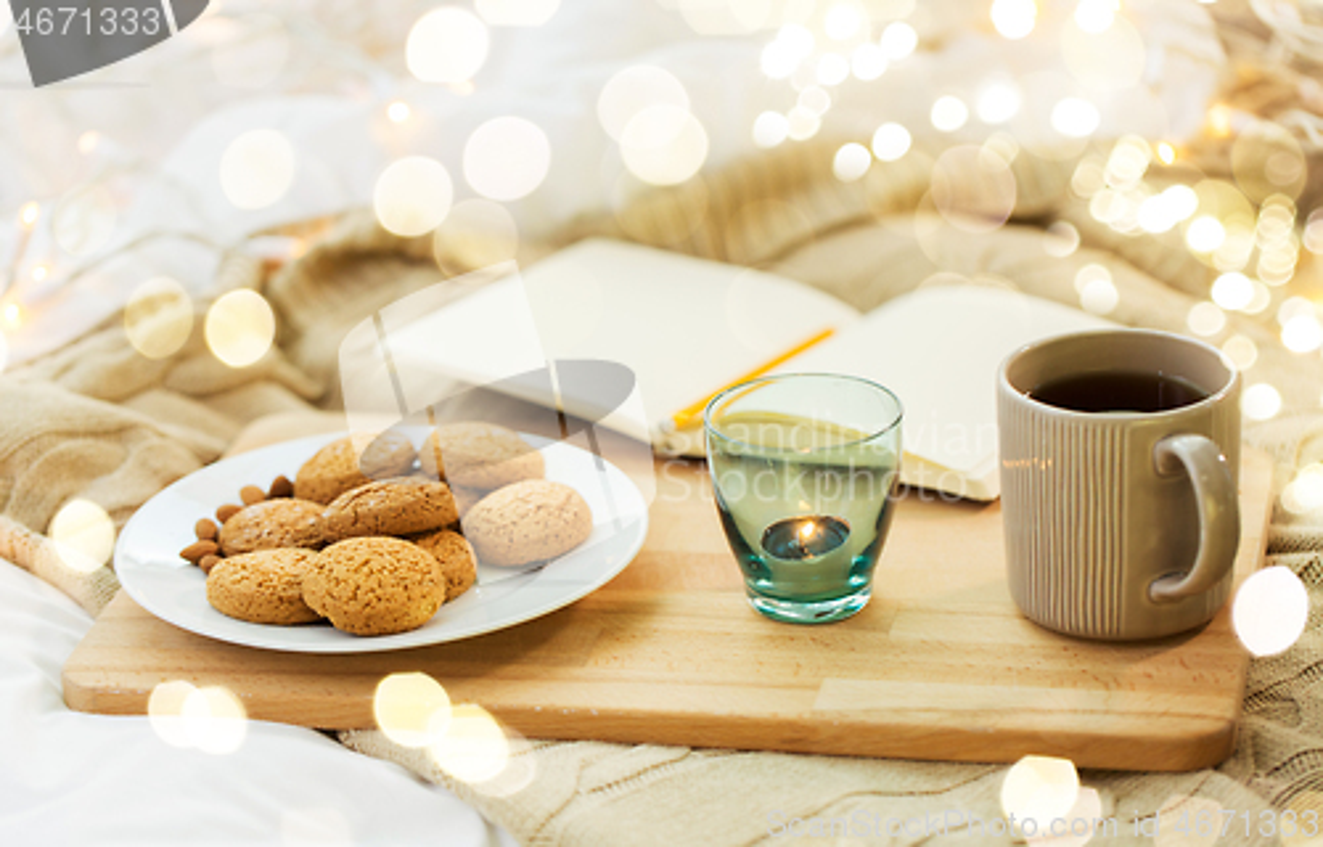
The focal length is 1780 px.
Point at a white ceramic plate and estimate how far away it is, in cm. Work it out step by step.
Pixel: (453, 623)
Edges: (115, 565), (639, 549)
Span in the image = sqrt((639 - 115)^2 + (565 - 549)^2) = 524 px
Real span: about 18.6 cm
Distance = focal length * real span / span in the image = 1780 * 18.6 / 524 = 63.2 cm
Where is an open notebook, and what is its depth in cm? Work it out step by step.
Pixel: (744, 334)
Edges: (400, 329), (1109, 324)
Span in the image = sqrt((1109 - 400)^2 + (329 - 324)^2) = 709 px
Real span: about 31.4 cm
Distance = focal length * real span / span in the image = 1780 * 31.4 / 709 = 78.8 cm
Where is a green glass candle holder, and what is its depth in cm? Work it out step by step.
Pixel: (805, 488)
Edges: (800, 374), (810, 623)
Span in the image = sqrt((810 - 800)^2 + (623 - 374)^2) = 249 px
Real span: about 8.3 cm
Distance = focal length * real span / span in the image = 1780 * 8.3 / 249 = 59.3 cm
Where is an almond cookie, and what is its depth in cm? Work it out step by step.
Pixel: (377, 586)
Edges: (305, 583), (443, 586)
Span in the image = sqrt((443 - 305)^2 + (586 - 583)^2) = 138 px
Real span: about 4.5 cm
Distance = focal length * real span / span in the image = 1780 * 4.5 / 138 = 58.0 cm
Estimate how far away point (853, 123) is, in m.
1.004
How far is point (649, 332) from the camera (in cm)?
80.3
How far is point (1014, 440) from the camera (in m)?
0.575
